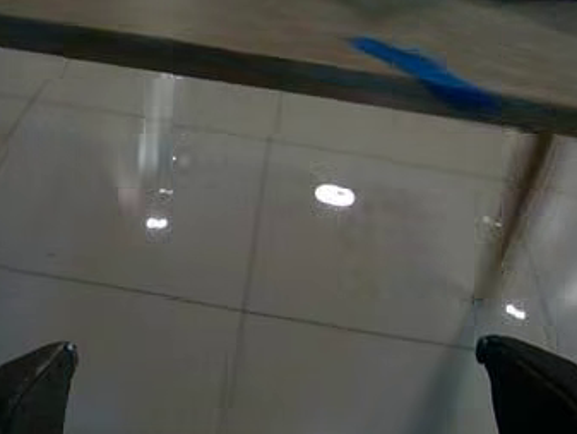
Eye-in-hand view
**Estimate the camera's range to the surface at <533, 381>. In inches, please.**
3.7 inches from the camera.

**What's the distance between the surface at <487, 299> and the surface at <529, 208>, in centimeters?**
Roughly 23.2 centimeters.

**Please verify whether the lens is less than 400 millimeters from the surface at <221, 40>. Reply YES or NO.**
YES

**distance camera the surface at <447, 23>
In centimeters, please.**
The surface at <447, 23> sits about 37.6 centimeters away.

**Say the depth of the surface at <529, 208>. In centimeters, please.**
105.7 centimeters or so.

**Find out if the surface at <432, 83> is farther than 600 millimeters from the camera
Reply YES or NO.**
NO

